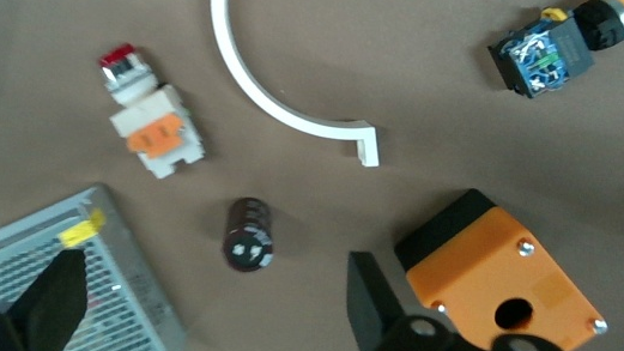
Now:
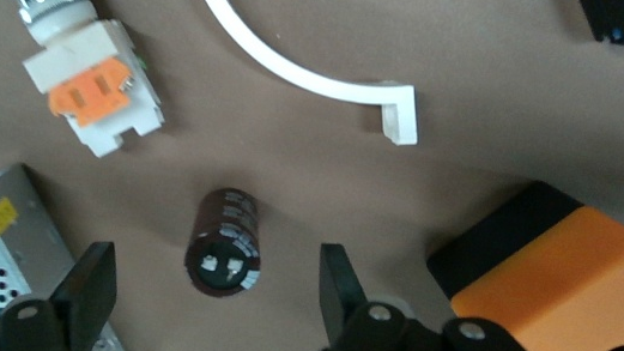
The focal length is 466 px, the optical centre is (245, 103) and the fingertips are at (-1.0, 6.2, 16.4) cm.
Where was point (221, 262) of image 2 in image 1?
[246, 249]
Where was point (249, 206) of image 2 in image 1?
[264, 210]
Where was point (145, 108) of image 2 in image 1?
[192, 145]
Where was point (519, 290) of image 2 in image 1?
[448, 265]
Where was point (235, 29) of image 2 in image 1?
[250, 90]
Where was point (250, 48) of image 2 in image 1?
[262, 103]
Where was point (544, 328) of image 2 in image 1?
[460, 289]
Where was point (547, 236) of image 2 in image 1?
[471, 227]
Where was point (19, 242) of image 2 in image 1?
[108, 237]
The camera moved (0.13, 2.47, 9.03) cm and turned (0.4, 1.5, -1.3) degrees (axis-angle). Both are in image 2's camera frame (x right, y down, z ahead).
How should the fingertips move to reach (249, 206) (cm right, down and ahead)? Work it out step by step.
In image 1: (264, 210)
Lens distortion: small
Corrected for the turn = (264, 210) rotated by (-0.4, -1.5, 1.3) degrees = (249, 214)
Disparity in y = 214 − 206 = 8 px, too small to triangulate
Depth ≈ 21.3 cm
Right of the camera = (x − centre x) × depth ÷ focal length = (249 − 245) × 21.3 ÷ 466 = 0.2 cm
Down from the camera = (y − centre y) × depth ÷ focal length = (206 − 103) × 21.3 ÷ 466 = 4.7 cm
Offset = (right, down, depth) − fingertips = (0.2, 4.7, 21.3) − (-1.0, 6.2, 16.4) = (1.2, -1.5, 4.9) cm
Is that point where the fingertips would close? no
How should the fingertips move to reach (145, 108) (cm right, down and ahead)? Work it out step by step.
In image 1: (192, 145)
Lens distortion: small
Corrected for the turn = (192, 145) rotated by (-0.4, -1.5, 1.3) degrees = (179, 147)
Disparity in y = 147 − 108 = 39 px
Pixels from centre = 147 − 103 = 44 px
Depth = (focal length × move down − pixels from centre × move ahead) ÷ disparity = (466 × 2.47 − 44 × 9.03) ÷ 39 = (1151.02 − 397.32) ÷ 39 = 753.7 ÷ 39 = 19.3 cm
Right of the camera = (x − centre x) × depth ÷ focal length = (145 − 245) × 19.3 ÷ 466 = -4.1 cm
Down from the camera = (y − centre y) × depth ÷ focal length = (108 − 103) × 19.3 ÷ 466 = 0.2 cm
Offset = (right, down, depth) − fingertips = (-4.1, 0.2, 19.3) − (-1.0, 6.2, 16.4) = (-3.1, -6.0, 2.9) cm
Is that point where the fingertips would close? no
